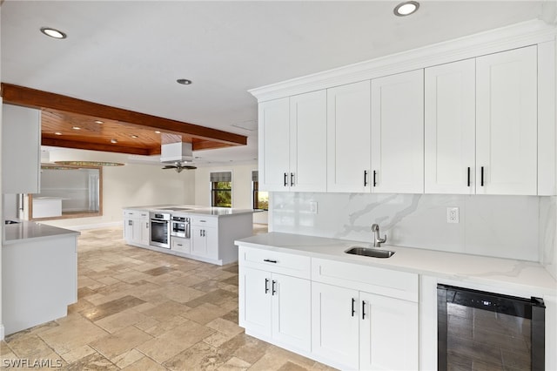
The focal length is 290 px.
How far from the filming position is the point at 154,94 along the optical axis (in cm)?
318

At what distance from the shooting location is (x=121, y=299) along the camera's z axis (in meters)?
3.80

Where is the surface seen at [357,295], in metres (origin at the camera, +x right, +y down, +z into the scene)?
(0.59, 0.83, 2.18)

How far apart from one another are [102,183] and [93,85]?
823 cm

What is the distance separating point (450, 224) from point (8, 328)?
426cm

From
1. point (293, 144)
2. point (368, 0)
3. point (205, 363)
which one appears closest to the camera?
point (368, 0)

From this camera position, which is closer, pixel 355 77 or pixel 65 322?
pixel 355 77

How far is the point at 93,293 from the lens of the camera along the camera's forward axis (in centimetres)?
402

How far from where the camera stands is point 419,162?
2.27 m

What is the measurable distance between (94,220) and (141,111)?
25.6 ft

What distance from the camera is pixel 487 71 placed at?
6.63 ft

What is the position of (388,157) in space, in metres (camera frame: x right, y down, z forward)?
(0.91, -0.23, 2.40)

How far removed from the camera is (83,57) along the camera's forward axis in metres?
2.26

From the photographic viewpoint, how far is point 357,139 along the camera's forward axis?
8.39ft

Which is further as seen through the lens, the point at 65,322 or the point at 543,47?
the point at 65,322

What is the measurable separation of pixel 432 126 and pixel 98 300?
4281 mm

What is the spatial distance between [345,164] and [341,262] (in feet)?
2.89

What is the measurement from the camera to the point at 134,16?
171 cm

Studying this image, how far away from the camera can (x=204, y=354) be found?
99.1 inches

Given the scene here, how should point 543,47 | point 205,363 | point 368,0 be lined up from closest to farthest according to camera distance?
1. point 368,0
2. point 543,47
3. point 205,363

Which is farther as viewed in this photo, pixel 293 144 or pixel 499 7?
pixel 293 144

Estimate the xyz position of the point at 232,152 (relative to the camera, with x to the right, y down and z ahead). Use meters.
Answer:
(-1.20, -0.86, 7.60)

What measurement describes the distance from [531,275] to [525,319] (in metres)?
0.30
